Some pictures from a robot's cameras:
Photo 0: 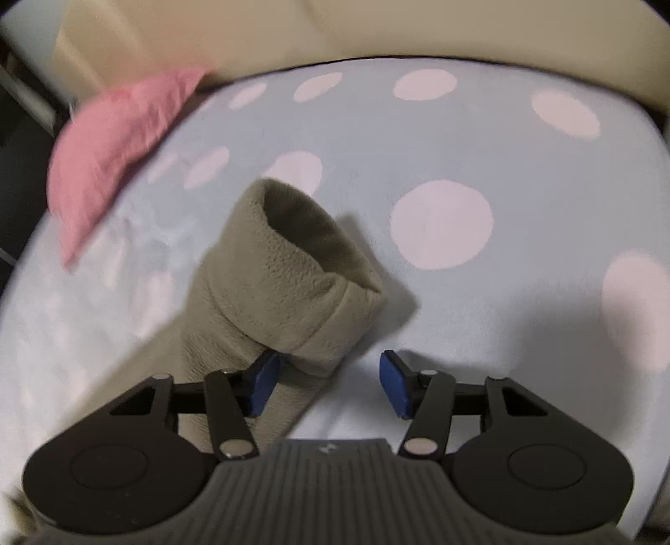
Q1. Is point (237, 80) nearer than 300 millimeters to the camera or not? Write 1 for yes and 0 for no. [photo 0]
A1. 0

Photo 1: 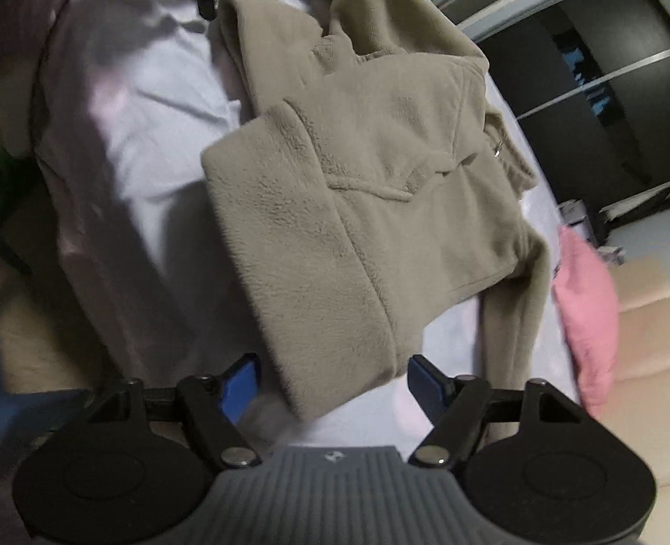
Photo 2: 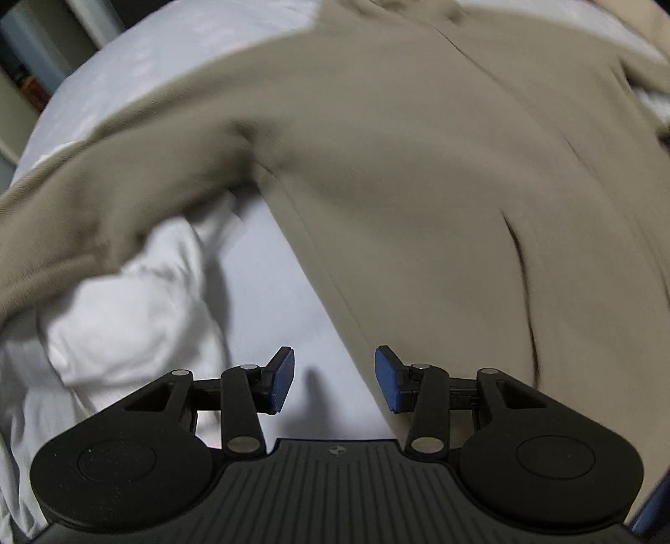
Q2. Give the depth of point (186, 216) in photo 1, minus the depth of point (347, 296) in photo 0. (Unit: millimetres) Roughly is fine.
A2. 43 millimeters

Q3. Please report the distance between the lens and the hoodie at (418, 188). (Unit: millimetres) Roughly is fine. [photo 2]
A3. 210 millimeters

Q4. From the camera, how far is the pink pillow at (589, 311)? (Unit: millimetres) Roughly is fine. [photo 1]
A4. 784 millimeters

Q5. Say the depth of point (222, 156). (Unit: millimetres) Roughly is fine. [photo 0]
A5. 347 millimeters

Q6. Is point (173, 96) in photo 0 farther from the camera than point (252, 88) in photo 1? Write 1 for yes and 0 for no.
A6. 1

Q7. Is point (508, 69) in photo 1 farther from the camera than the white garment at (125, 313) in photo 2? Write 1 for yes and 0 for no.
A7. 1

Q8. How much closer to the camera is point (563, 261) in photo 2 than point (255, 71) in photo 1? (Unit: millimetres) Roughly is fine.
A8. 41 millimeters

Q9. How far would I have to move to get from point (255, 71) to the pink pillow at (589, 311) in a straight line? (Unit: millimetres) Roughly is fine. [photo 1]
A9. 1044 millimeters

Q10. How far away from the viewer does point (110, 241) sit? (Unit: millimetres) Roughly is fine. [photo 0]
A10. 385 millimeters

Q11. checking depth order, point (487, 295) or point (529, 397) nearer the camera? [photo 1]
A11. Point (529, 397)

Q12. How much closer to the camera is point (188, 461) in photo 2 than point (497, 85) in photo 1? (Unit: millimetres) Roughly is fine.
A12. 1943 millimeters

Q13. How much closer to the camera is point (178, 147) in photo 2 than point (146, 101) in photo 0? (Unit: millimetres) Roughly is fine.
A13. 232 millimeters

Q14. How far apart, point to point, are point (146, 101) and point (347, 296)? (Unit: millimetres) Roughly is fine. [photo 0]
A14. 568 millimeters

